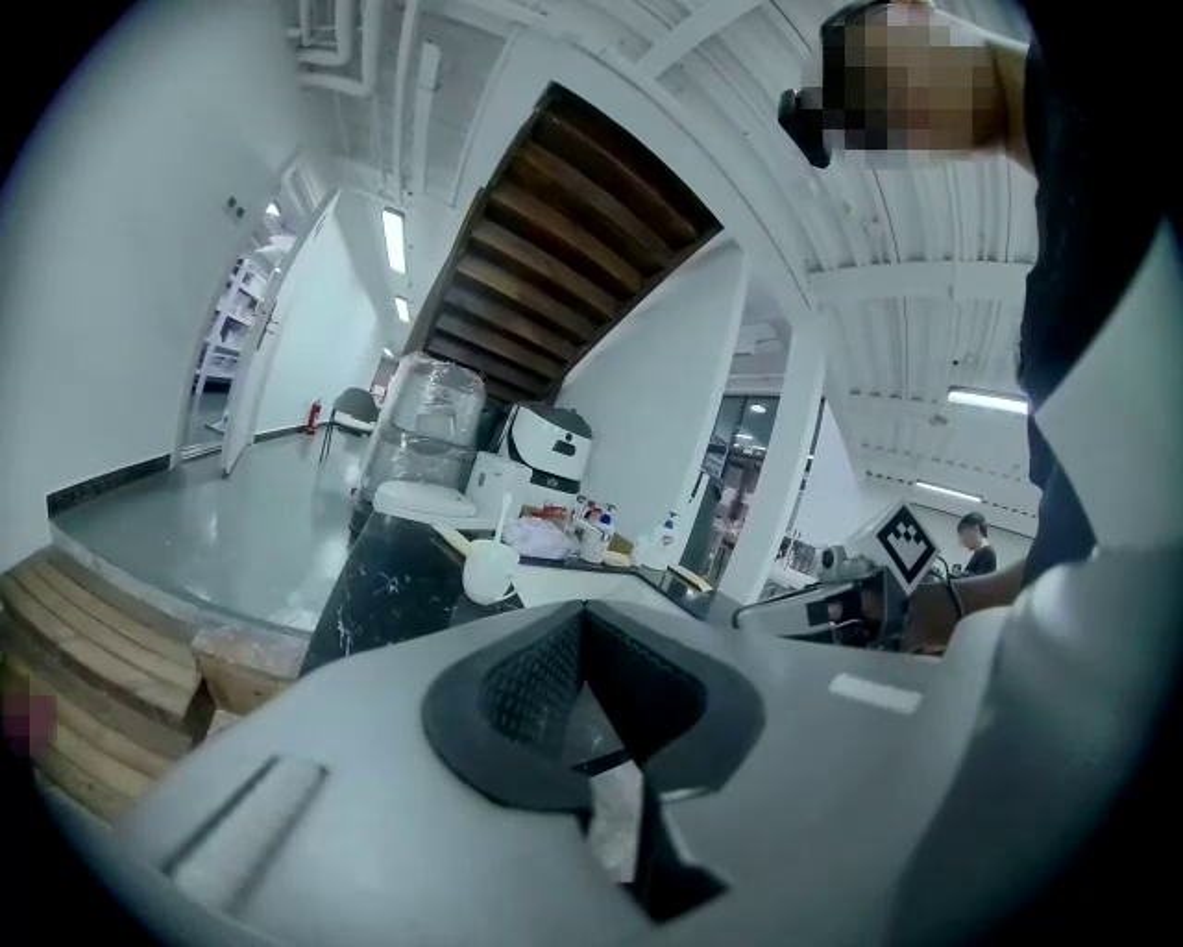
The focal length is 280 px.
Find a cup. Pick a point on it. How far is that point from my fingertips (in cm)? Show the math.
Where the fingertips would meet: pixel (608, 598), depth ≈ 11.0 cm
Cup: pixel (490, 561), depth ≈ 38.5 cm
Forward = object depth - fingertip depth = 38.5 - 11.0 = 27.5 cm
Right of the fingertips ≈ -15.2 cm
Down from the fingertips ≈ 8.0 cm
Distance = √(forward² + right² + down²) = √(27.5² + (-15.2)² + 8.0²) = 32.4 cm
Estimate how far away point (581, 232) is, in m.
1.48
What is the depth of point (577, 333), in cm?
213.5
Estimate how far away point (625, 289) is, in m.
1.81
